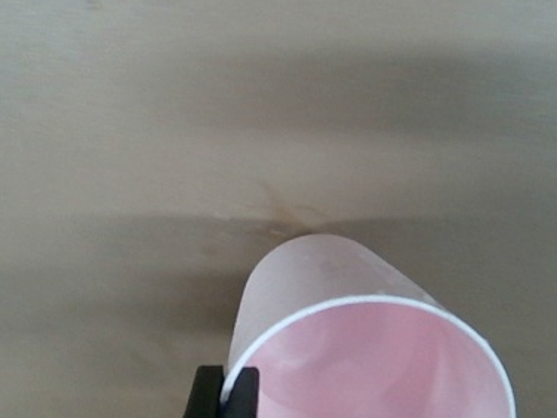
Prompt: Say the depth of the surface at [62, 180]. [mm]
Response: 223 mm

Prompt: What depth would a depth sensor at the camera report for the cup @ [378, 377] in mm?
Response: 212 mm

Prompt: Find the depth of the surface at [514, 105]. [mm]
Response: 229 mm

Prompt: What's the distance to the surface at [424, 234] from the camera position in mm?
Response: 240 mm

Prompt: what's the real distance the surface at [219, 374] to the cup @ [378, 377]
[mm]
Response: 80 mm

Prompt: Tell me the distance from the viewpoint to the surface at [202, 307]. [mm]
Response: 241 mm

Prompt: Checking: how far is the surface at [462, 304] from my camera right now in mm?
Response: 250 mm

